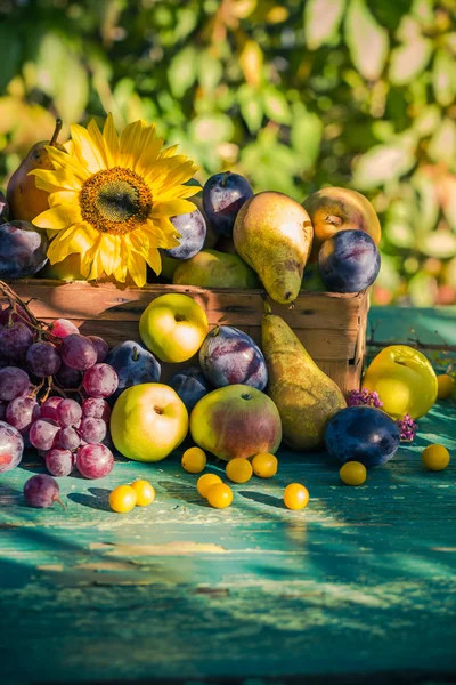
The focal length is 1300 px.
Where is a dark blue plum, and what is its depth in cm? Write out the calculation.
Pixel: (363, 435)
Endpoints: (325, 432), (399, 440)
Size in pixels = sqrt((399 - 325)**2 + (440 - 432)**2) = 74 px
Real size ~ 6.0 cm
Depth = focal length * real size / size in pixels = 1300 * 6.0 / 74 = 105.4 cm
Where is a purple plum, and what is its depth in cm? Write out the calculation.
Pixel: (233, 359)
Endpoints: (204, 340), (267, 381)
Size in pixels = sqrt((267 - 204)**2 + (381 - 340)**2) = 75 px
Real size ~ 6.4 cm
Depth = focal length * real size / size in pixels = 1300 * 6.4 / 75 = 110.9 cm
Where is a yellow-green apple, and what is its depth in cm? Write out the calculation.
Pixel: (236, 422)
Endpoints: (190, 419), (281, 426)
Size in pixels = sqrt((281 - 190)**2 + (426 - 419)**2) = 91 px
Real size ~ 7.3 cm
Depth = focal length * real size / size in pixels = 1300 * 7.3 / 91 = 104.3 cm
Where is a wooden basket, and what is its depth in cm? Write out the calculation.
Pixel: (220, 306)
Endpoints: (11, 285), (364, 333)
Size in pixels = sqrt((364 - 11)**2 + (333 - 285)**2) = 356 px
Real size ~ 31.3 cm
Depth = focal length * real size / size in pixels = 1300 * 31.3 / 356 = 114.3 cm
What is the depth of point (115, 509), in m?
0.954
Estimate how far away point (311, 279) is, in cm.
116.7
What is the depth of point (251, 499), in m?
0.988
